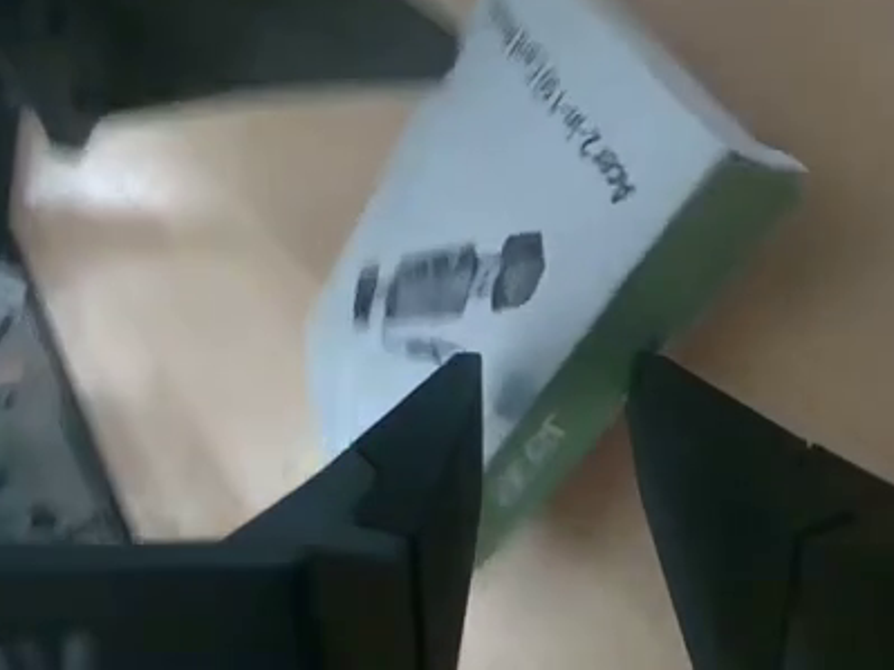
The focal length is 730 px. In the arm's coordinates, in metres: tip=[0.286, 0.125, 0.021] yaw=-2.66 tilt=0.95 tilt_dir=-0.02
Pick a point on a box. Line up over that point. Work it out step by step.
Box: at (579, 198)
Spot straight below the gripper: (573, 387)
Error right in the picture ~ -0.001 m
Error up in the picture ~ 0.029 m
Picture right, in the arm's axes = (cos(yaw), sin(yaw)) = (cos(-2.66), sin(-2.66)) = (-0.886, -0.463)
Picture up, in the arm's axes = (-sin(yaw), cos(yaw)) = (0.463, -0.886)
Move = error right * picture right + error up * picture up = -0.001 * (-0.886, -0.463) + 0.029 * (0.463, -0.886) = (0.014, -0.025) m
Goal = tip + move = (0.286, 0.125) + (0.014, -0.025) = (0.300, 0.100) m
Distance to move = sqrt(0.014**2 + (-0.025)**2) = 0.029 m
Lined up before moving (within 0.02 m)? 0.029 >= 0.02, so no
